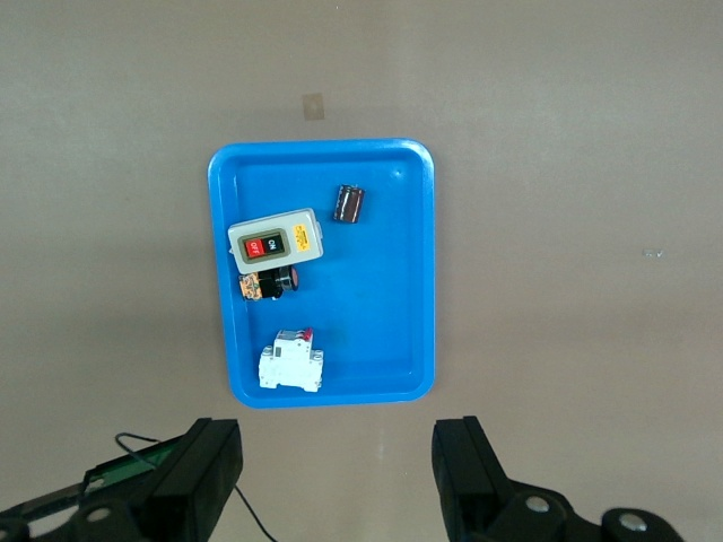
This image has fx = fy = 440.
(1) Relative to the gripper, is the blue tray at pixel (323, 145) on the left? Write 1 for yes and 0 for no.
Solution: 1
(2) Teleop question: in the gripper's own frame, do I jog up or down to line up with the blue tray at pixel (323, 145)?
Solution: up
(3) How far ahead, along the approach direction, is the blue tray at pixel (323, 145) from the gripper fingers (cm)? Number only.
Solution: 35.4
